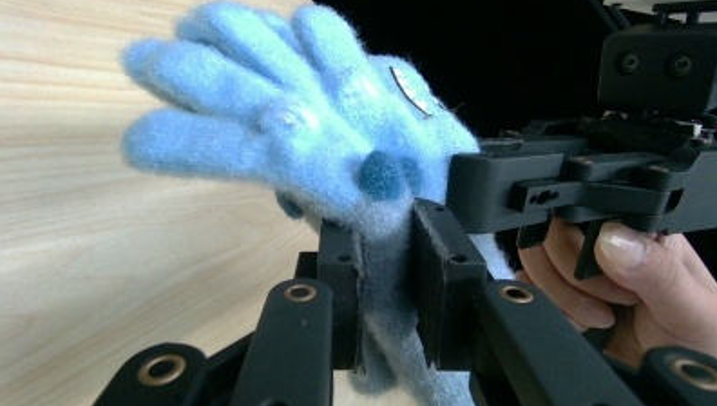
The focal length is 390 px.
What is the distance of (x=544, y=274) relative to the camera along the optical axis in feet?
0.619

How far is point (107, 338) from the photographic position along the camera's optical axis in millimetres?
171

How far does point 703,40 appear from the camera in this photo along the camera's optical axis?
5.89 inches

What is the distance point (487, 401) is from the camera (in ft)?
0.196

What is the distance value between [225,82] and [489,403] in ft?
0.259

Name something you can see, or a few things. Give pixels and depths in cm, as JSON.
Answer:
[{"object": "glove", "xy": [328, 144], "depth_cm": 8.6}, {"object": "wooden tabletop", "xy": [75, 241], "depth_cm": 18.1}]

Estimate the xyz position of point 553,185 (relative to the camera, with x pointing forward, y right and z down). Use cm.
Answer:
(12.3, 6.1, -0.5)

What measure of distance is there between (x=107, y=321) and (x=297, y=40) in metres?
0.157

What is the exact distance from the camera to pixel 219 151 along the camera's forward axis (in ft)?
0.261

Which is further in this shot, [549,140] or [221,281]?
[221,281]

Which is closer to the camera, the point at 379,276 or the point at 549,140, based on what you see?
the point at 379,276

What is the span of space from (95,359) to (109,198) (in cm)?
8.2

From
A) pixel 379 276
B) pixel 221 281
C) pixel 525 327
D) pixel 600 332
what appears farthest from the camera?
pixel 221 281

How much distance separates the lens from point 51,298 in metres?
0.164

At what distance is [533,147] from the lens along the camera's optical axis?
0.152 m

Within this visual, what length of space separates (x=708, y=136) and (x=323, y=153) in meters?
0.160

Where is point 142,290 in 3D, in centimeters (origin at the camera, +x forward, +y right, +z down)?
(19.2, -10.8, 4.4)

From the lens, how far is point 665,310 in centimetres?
15.7
